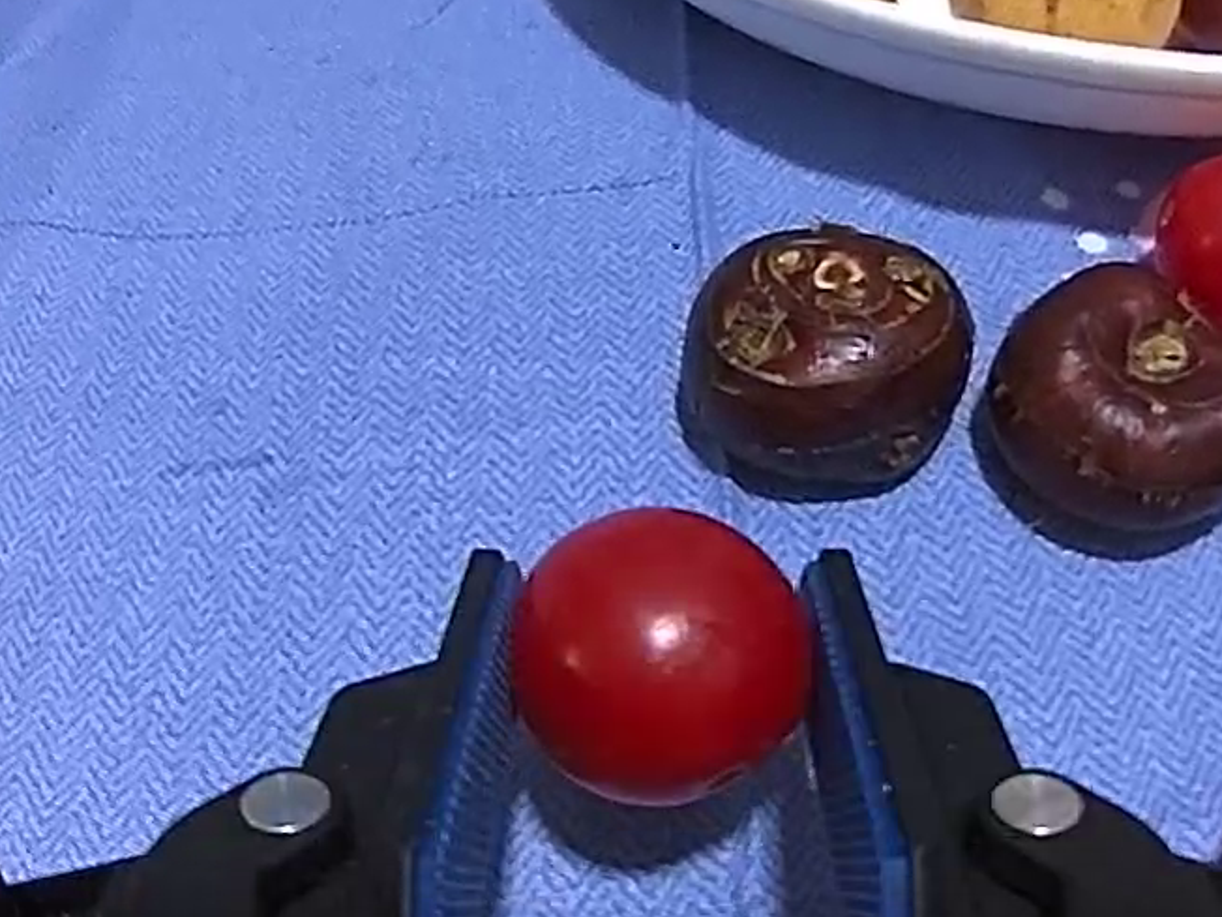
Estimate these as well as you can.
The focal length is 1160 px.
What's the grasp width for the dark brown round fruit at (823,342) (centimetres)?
Approx. 4.0cm
